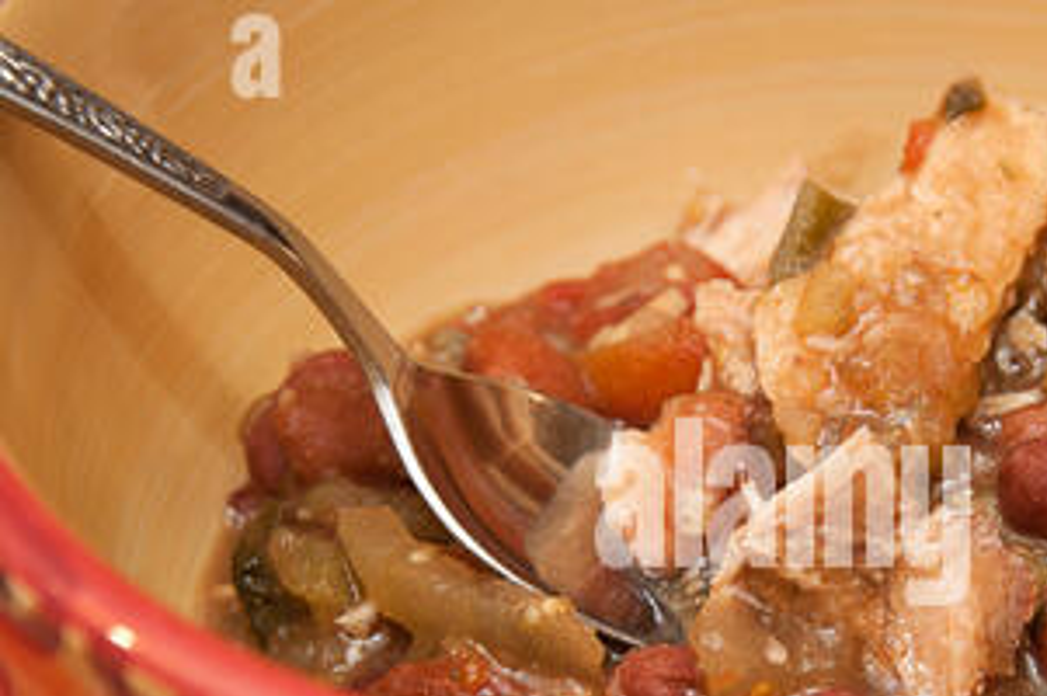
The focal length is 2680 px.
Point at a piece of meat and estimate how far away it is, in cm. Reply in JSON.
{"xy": [913, 287], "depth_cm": 22.0}
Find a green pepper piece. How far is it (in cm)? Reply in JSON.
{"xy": [808, 231], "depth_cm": 23.1}
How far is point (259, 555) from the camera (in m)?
0.217
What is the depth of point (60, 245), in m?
0.202
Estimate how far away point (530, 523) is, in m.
0.221
